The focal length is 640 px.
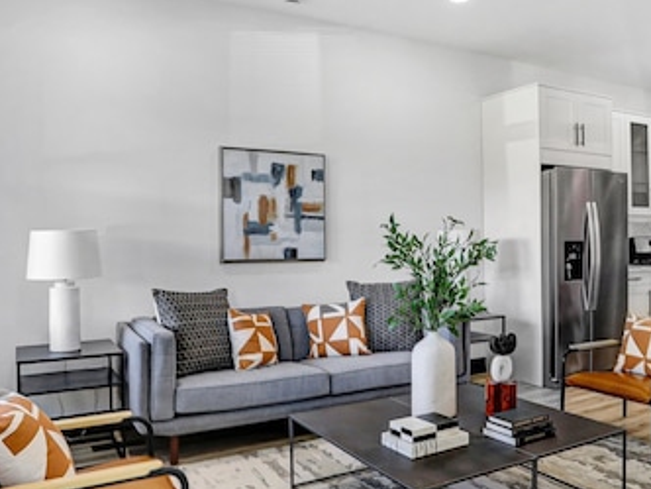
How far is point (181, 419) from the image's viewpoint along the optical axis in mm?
3550

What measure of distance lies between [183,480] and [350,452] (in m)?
0.75

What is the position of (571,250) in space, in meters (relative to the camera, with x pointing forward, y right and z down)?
(5.19, 2.06, 0.05)

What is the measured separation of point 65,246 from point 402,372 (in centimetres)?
212

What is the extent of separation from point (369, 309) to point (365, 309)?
0.03 m

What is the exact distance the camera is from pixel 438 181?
5491mm

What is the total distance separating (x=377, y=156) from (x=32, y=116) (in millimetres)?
2456

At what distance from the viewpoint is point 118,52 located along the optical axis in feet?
14.2

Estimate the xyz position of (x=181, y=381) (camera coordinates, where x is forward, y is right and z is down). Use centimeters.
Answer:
(367, -78, 76)

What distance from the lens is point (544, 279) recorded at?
5.13 m

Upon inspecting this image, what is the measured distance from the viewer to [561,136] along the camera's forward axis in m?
5.31

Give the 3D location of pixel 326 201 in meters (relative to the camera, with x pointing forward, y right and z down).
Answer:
(4.99, 0.02, -0.33)

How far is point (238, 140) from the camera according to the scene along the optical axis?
15.3 feet

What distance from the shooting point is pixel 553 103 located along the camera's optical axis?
5.27m

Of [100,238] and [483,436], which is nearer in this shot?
[483,436]

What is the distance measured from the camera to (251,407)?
3.71m

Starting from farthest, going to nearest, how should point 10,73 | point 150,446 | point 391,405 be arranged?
point 10,73 → point 391,405 → point 150,446

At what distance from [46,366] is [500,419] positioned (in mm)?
2838

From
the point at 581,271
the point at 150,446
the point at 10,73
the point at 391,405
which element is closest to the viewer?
the point at 150,446

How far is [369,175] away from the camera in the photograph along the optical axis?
17.0 ft

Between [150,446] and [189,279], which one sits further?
[189,279]

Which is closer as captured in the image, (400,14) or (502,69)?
(400,14)

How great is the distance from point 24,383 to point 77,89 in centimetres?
181
